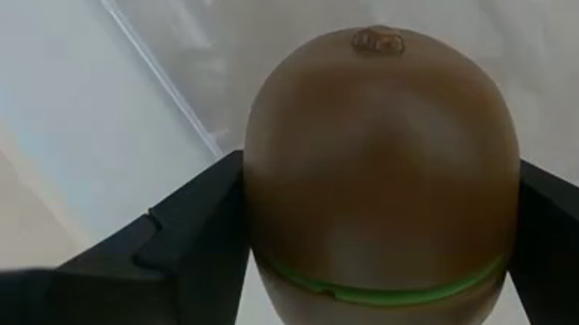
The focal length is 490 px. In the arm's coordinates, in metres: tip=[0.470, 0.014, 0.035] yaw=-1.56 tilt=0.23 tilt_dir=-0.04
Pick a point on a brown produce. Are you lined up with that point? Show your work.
Brown produce: at (379, 181)
Spot straight below the gripper: (382, 180)
Offset right in the image ≈ -0.004 m
Offset up in the image ≈ 0.009 m
Image right, in the arm's axes = (cos(yaw), sin(yaw)) = (cos(-1.56), sin(-1.56)) = (0.011, -1.000)
Image up, in the arm's axes = (-sin(yaw), cos(yaw)) = (1.000, 0.011)
Move = offset right × image right + offset up × image up = -0.004 × (0.011, -1.000) + 0.009 × (1.000, 0.011) = (0.009, 0.004) m
Target = tip + move = (0.470, 0.014) + (0.009, 0.004) = (0.479, 0.018) m
Length of the move = √(0.009² + 0.004²) = 0.010 m
Lined up (within 0.02 m)? 0.010 < 0.02, so yes
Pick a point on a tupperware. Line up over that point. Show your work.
Tupperware: at (576, 44)
Spot straight below the gripper: (382, 180)
Offset right in the image ≈ 0.058 m
Offset up in the image ≈ 0.028 m
Image right, in the arm's axes = (cos(yaw), sin(yaw)) = (cos(-1.56), sin(-1.56)) = (0.011, -1.000)
Image up, in the arm's axes = (-sin(yaw), cos(yaw)) = (1.000, 0.011)
Move = offset right × image right + offset up × image up = 0.058 × (0.011, -1.000) + 0.028 × (1.000, 0.011) = (0.029, -0.058) m
Target = tip + move = (0.470, 0.014) + (0.029, -0.058) = (0.499, -0.044) m
Length of the move = √(0.029² + (-0.058)²) = 0.065 m
Lined up before the move (within 0.02 m)? 0.065 ≥ 0.02, so no
